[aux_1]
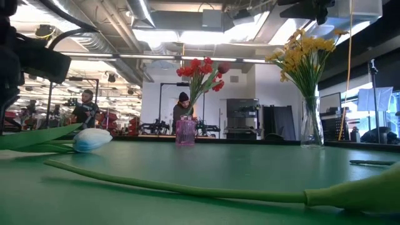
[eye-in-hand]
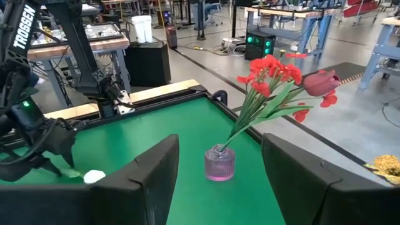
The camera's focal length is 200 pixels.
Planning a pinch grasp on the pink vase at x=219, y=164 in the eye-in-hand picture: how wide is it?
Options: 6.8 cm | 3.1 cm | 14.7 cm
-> 6.8 cm
